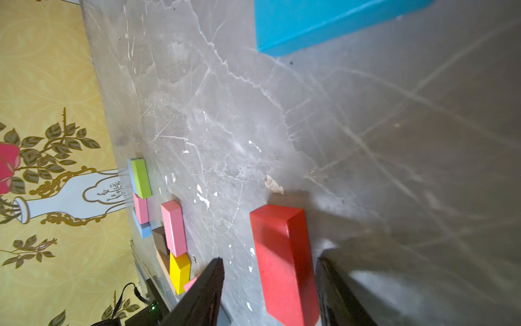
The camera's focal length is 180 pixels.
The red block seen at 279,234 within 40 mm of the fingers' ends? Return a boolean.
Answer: True
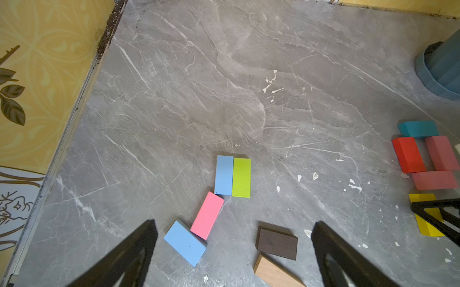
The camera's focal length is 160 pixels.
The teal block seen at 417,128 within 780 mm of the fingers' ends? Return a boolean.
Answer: True
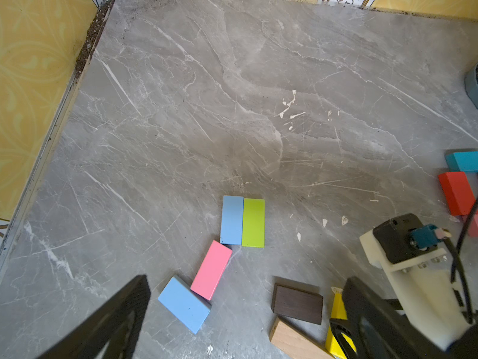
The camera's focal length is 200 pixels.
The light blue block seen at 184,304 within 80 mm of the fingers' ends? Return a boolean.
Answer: False
